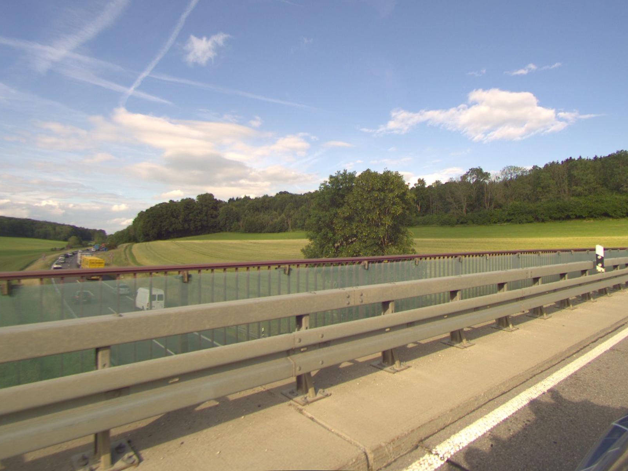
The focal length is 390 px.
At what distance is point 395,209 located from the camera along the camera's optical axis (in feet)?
103

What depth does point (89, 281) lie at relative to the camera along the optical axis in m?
73.6

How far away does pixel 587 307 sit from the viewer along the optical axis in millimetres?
7393

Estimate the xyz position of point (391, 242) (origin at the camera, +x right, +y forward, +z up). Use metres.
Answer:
(7.10, 35.62, -0.58)

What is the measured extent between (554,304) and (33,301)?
175 ft

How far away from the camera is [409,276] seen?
5.70 metres

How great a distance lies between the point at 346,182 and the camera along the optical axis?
3512 cm

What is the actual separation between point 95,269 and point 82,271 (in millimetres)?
8632

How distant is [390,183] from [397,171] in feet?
9.99

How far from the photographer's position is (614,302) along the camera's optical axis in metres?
7.93

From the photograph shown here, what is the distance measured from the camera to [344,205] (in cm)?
3338

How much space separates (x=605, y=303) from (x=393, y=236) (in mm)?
27392

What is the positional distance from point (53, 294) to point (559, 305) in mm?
57354

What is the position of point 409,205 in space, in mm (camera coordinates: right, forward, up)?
(8493, 34640, 2605)

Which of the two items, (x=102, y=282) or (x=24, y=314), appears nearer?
(x=24, y=314)

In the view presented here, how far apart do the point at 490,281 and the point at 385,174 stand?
28.8m

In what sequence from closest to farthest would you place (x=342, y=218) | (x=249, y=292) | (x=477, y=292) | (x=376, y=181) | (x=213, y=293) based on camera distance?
(x=477, y=292) → (x=376, y=181) → (x=342, y=218) → (x=213, y=293) → (x=249, y=292)

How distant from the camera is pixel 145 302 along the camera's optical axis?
41545mm

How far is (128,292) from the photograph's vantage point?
5538 centimetres

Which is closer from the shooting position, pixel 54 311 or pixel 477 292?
pixel 477 292

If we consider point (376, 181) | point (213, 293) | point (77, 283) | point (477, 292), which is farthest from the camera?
point (77, 283)

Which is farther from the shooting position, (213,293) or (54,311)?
(213,293)

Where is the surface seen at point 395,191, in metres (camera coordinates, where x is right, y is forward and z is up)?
(6.65, 31.68, 3.47)
